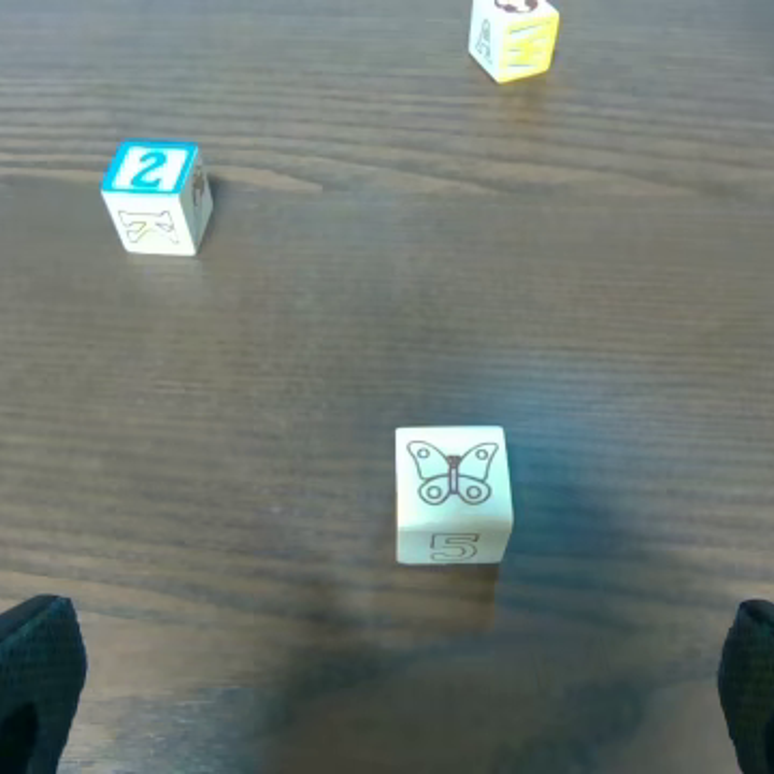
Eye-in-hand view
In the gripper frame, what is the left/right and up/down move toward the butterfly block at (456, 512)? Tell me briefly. Go 1.6 centimeters to the right and 3.5 centimeters down.
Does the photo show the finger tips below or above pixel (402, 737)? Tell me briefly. In the photo, the finger tips are above pixel (402, 737).
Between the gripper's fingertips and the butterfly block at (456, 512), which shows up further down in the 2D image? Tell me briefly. In the 2D image, the gripper's fingertips appear further down.
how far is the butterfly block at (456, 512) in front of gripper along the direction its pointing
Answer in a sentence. The axial distance from the jaws to the butterfly block at (456, 512) is 7.5 centimeters.
